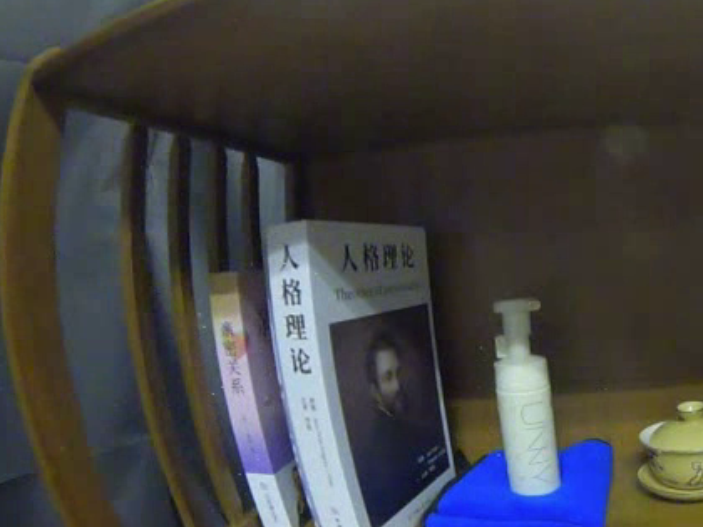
- From this vantage point, how far off is the lidded cup at <693, 447>? Roughly is fine.
- approximately 32 cm
- From this vantage point, how far off is the surface at <139, 462>? Roughly is fine.
- approximately 86 cm
- From this vantage point, how far off is the white pump bottle at <524, 409>? Roughly is fine.
- approximately 39 cm
- From this vantage point, how far off is the cabinet at <569, 15>? Roughly is fine.
- approximately 25 cm
- From this vantage point, how far off is the blue cloth at <559, 514>? Roughly is fine.
- approximately 33 cm
- From this vantage point, how far off is the surface at <429, 430>? Roughly is fine.
- approximately 44 cm
- Given the surface at <365, 305> and the surface at <554, 211>, return the one farther from the camera.
- the surface at <554, 211>
